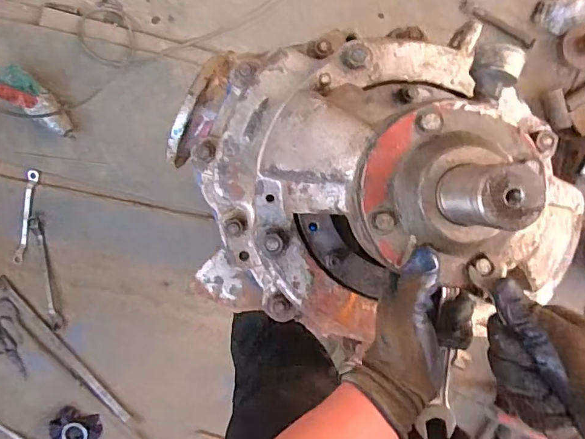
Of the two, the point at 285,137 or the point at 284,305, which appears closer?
the point at 285,137

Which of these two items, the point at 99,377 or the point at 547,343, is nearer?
the point at 547,343

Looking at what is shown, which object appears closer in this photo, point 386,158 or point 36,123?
point 386,158

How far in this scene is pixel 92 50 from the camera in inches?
51.24

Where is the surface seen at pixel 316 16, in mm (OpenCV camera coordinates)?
(65, -564, 1311)

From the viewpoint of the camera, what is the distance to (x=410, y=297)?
41.0cm

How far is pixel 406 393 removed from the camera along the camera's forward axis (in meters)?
0.418

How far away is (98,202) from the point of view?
51.77 inches

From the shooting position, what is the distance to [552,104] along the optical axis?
131.0 cm

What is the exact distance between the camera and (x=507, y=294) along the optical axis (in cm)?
40.1

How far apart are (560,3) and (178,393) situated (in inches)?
57.93

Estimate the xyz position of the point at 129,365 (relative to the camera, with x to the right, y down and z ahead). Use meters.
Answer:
(-0.453, 0.403, 1.334)

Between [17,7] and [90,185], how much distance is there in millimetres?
559

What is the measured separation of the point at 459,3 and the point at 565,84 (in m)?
0.357

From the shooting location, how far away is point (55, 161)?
1300 millimetres

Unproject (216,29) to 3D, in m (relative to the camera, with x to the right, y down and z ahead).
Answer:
(-0.211, -0.529, 1.300)

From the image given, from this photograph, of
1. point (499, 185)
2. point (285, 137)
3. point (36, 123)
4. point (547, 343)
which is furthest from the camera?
point (36, 123)

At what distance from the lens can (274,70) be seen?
56.2 centimetres

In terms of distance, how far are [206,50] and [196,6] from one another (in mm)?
159

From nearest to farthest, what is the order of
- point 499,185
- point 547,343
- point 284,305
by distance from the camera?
point 499,185, point 547,343, point 284,305

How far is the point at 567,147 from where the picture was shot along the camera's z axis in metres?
1.318

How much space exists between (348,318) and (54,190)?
1.050m

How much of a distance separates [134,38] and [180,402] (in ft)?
3.328
